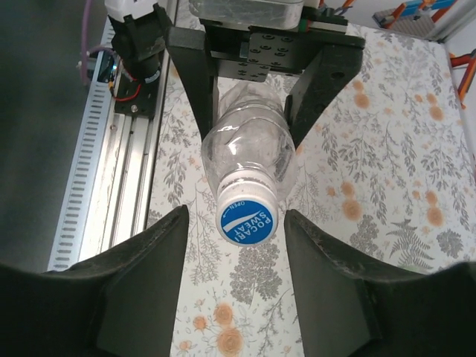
farther from camera: the small cap located at (247, 206) or the bottle located at (248, 152)?
(A) the bottle (B) the small cap

A

Check whether the width of the small cap located at (247, 206) is under 1 cm.
(A) No (B) Yes

A

